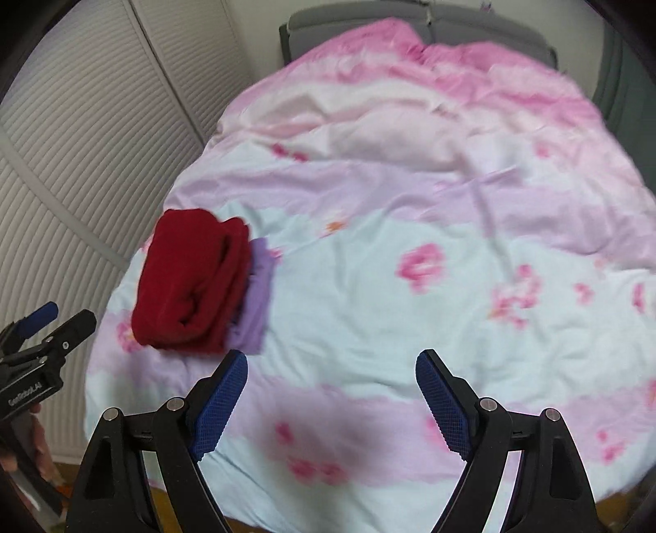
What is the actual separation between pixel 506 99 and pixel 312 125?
0.547 m

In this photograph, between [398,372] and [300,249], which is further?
[300,249]

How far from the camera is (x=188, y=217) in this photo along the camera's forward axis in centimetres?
30.3

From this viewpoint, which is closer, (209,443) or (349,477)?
(209,443)

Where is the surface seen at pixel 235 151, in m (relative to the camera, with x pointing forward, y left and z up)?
(0.503, 0.226, 0.305)

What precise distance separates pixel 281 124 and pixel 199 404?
60.9cm

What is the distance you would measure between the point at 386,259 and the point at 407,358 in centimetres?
13.9

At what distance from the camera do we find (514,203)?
322 mm

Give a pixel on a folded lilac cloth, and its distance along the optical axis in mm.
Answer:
(256, 295), 343 mm

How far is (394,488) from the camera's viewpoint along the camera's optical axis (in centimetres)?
23.4

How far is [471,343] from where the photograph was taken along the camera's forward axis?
290 mm

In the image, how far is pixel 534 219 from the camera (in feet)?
1.017

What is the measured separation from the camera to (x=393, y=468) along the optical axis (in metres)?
0.249

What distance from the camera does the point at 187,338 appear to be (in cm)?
24.5

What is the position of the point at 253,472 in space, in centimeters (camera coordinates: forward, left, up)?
(27.0, 11.2, -27.4)

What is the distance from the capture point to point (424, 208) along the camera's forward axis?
36.2cm

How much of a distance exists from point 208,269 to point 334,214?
0.236m

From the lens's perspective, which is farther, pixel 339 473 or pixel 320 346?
pixel 320 346
